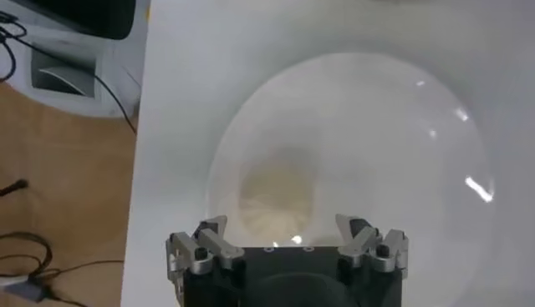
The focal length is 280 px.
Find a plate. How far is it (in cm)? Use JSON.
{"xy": [376, 150], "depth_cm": 30.6}
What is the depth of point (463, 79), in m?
0.315
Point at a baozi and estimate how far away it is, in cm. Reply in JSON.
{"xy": [276, 195], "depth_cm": 29.0}
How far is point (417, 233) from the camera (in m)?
0.315
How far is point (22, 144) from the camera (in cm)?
102.3
